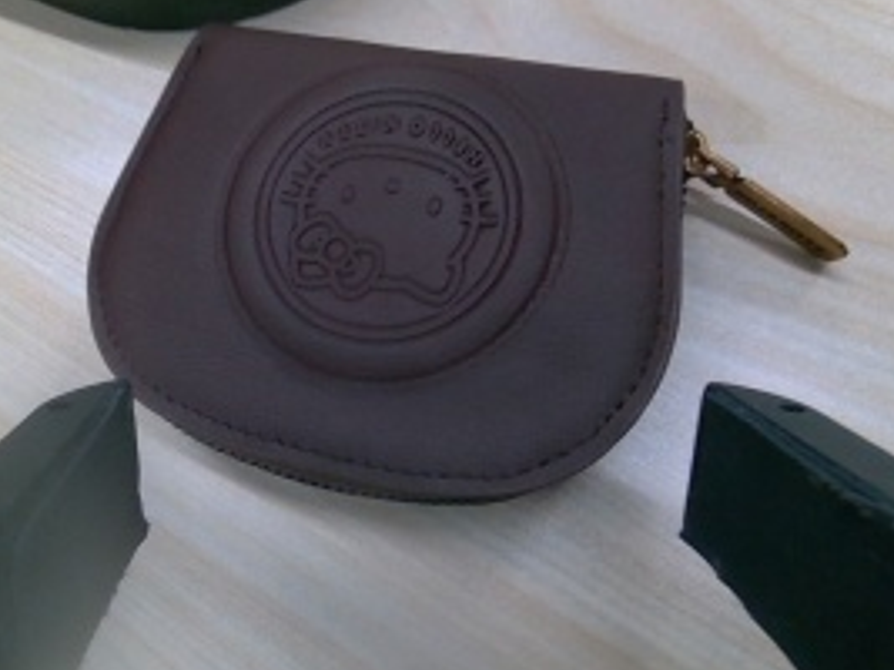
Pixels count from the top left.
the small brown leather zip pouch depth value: 130 mm
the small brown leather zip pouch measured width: 107 mm
